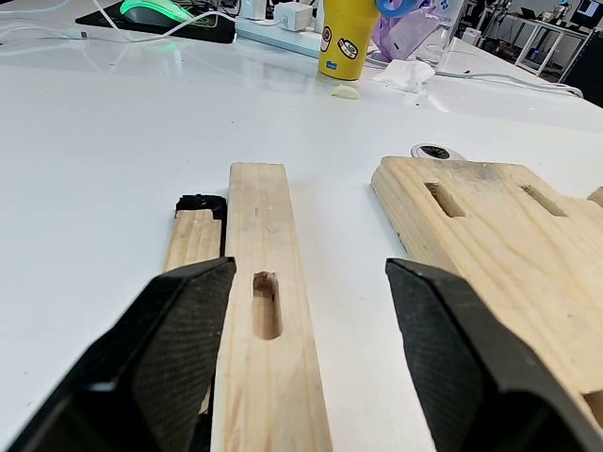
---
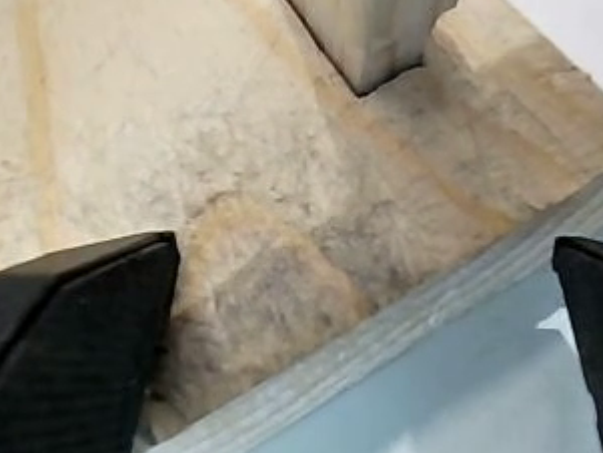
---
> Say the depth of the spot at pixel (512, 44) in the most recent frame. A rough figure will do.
approximately 0.11 m
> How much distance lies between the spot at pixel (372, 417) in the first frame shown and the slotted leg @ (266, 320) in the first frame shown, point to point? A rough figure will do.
approximately 0.05 m
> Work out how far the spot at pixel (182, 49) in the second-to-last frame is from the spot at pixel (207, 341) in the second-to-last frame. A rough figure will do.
approximately 0.48 m
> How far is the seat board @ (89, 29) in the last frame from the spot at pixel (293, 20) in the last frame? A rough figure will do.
approximately 0.04 m
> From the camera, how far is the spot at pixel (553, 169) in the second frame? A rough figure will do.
approximately 0.09 m
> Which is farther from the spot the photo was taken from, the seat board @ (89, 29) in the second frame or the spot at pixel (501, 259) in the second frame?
the seat board @ (89, 29) in the second frame
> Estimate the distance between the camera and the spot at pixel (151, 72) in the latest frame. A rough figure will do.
approximately 0.12 m
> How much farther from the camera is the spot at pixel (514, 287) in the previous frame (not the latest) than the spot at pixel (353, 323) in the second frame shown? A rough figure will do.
0.04 m
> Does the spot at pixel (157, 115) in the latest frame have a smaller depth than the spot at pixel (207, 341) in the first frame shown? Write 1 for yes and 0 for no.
0
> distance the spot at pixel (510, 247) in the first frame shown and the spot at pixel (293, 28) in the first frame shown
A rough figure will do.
approximately 0.51 m
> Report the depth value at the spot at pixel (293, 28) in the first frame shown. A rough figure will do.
approximately 0.49 m
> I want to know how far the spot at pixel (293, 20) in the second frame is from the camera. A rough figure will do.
approximately 0.12 m
